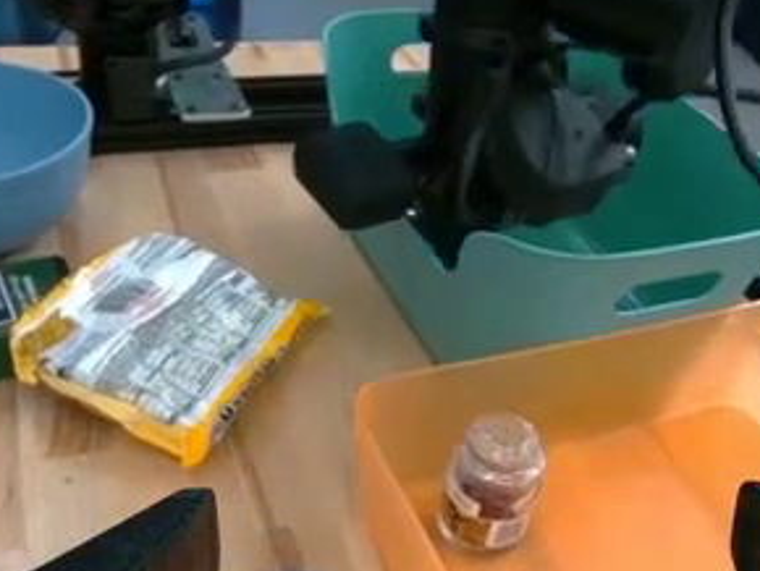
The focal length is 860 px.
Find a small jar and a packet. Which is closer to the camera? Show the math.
Small jar: at (494, 475), depth ≈ 35.4 cm
Packet: at (155, 336), depth ≈ 41.1 cm
Compare the depths: 35.4 < 41.1
Closer: small jar
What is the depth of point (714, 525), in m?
0.420
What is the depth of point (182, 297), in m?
0.430
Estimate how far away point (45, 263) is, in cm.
44.7
